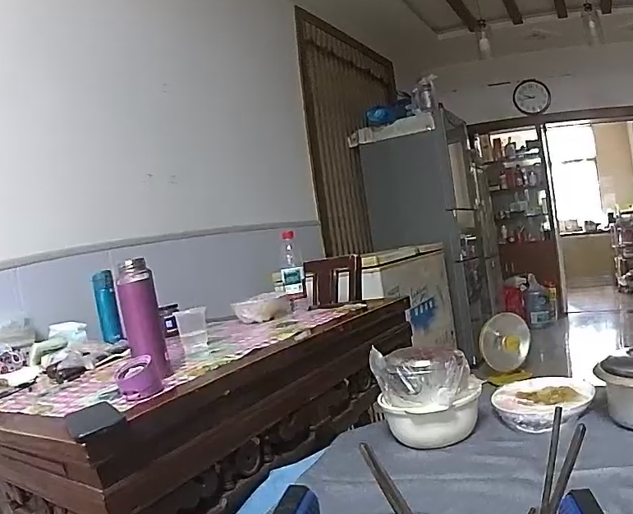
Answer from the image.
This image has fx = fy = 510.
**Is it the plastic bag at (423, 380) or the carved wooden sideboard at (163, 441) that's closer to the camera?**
The carved wooden sideboard

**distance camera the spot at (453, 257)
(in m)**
3.20 m

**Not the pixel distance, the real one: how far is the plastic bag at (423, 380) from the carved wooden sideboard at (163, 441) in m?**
0.42 m

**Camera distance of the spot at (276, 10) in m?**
2.89 m

